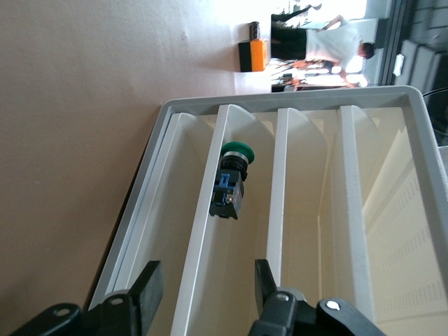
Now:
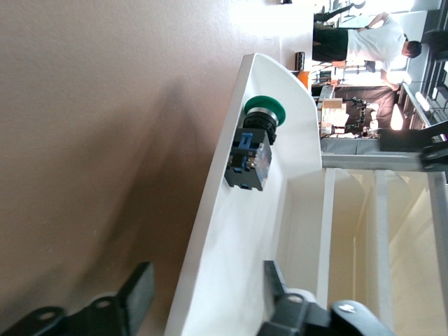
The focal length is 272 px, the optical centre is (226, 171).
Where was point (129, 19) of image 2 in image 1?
out of view
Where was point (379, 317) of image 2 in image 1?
[352, 296]
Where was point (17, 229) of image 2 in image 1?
out of view
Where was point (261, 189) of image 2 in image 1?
moved
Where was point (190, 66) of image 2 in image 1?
out of view
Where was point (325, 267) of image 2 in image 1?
[277, 232]
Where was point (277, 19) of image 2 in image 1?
out of view
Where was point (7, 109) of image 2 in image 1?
out of view
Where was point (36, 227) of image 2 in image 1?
out of view
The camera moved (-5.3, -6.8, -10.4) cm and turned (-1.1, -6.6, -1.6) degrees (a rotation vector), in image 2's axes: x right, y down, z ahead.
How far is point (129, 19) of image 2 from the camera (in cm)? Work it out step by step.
Match in image 1: out of view, so can't triangulate
Estimated depth ≈ 21.2 cm
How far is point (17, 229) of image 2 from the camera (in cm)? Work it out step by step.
Match in image 1: out of view, so can't triangulate
Estimated depth ≈ 14.7 cm
